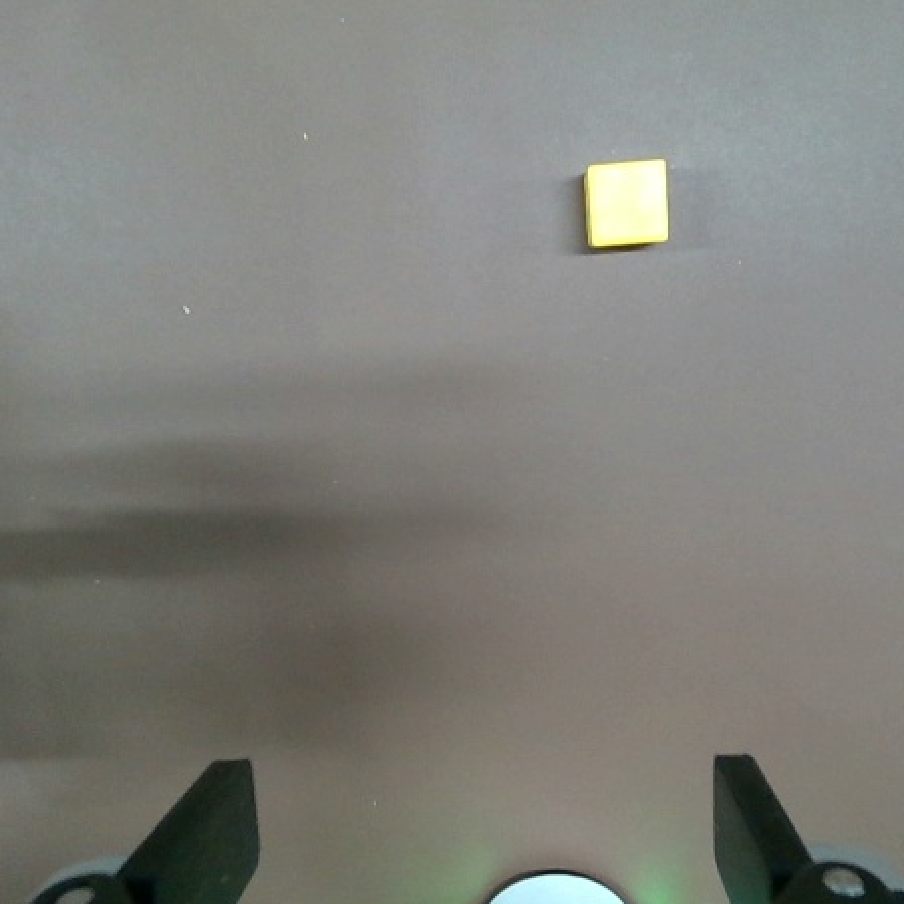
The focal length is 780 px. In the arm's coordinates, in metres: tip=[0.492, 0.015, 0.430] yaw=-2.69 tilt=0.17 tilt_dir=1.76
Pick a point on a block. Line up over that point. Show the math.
Block: at (627, 196)
Going straight down, the gripper lands at: (540, 406)
Offset right in the picture ≈ 0.059 m
Offset up in the picture ≈ 0.144 m
Picture right, in the arm's axes = (cos(yaw), sin(yaw)) = (cos(-2.69), sin(-2.69)) = (-0.900, -0.436)
Picture up, in the arm's axes = (-sin(yaw), cos(yaw)) = (0.436, -0.900)
Move = offset right · picture right + offset up · picture up = 0.059 · (-0.900, -0.436) + 0.144 · (0.436, -0.900) = (0.010, -0.155) m
Goal = tip + move = (0.492, 0.015) + (0.010, -0.155) = (0.502, -0.140) m
Length of the move = √(0.010² + (-0.155)²) = 0.155 m
Lined up to begin with (within 0.02 m)? 0.155 ≥ 0.02, so no
